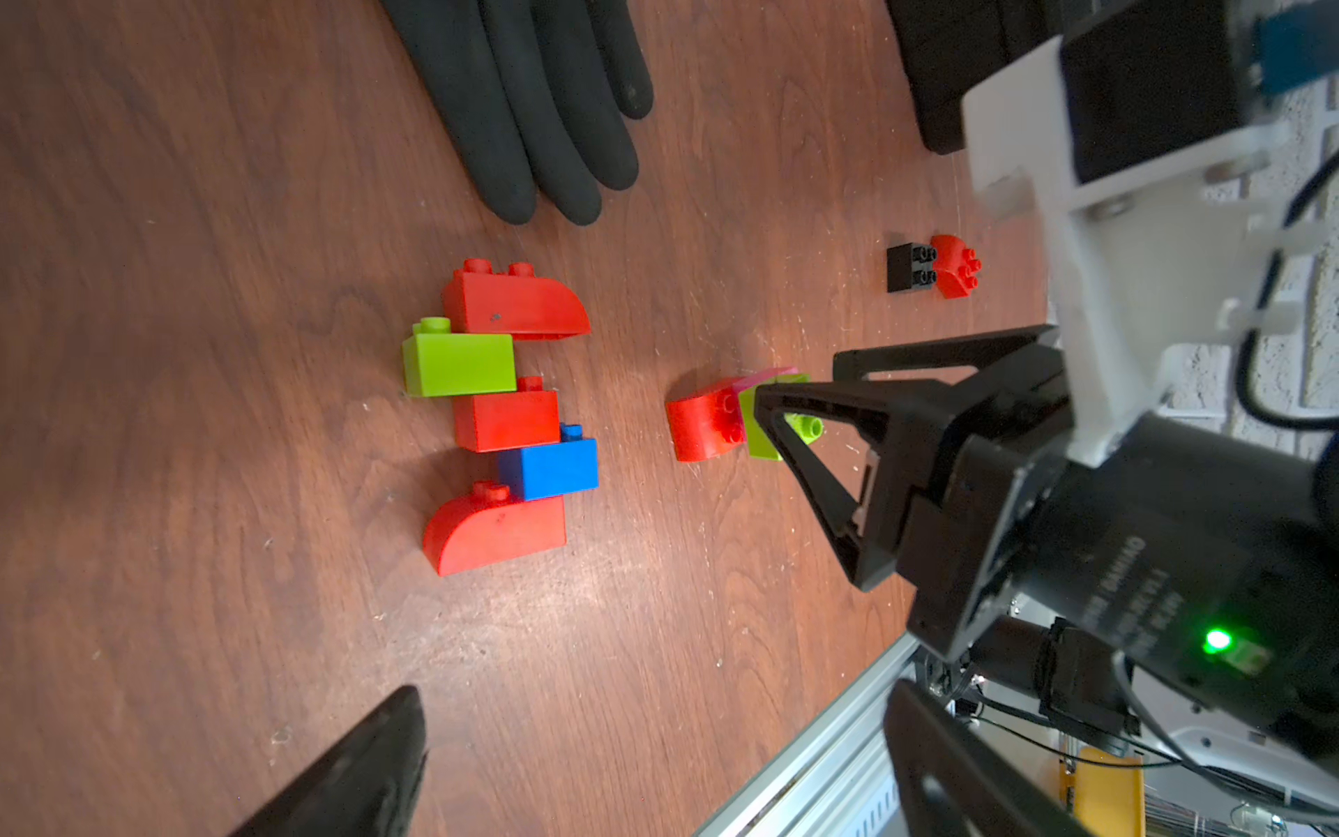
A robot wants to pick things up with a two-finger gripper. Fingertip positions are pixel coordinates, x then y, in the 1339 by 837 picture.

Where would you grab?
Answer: [[373, 418], [582, 401]]

